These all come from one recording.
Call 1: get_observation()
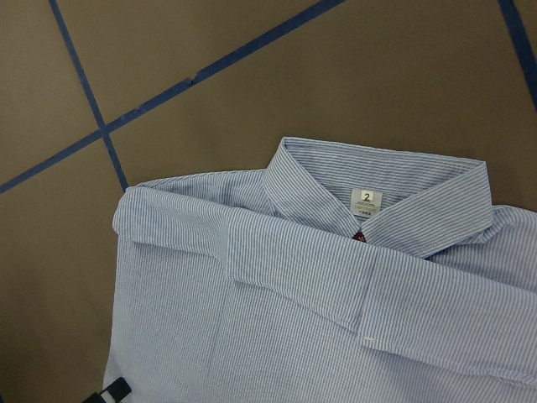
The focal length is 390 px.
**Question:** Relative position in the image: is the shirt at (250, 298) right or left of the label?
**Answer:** left

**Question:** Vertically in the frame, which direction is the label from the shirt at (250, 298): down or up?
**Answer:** up

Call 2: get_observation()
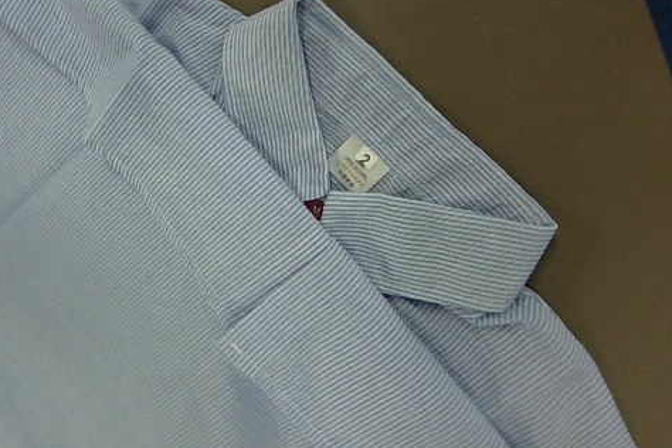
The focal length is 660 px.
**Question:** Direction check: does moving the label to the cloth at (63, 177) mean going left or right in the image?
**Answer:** left

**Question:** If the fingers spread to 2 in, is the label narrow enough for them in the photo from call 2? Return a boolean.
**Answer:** true

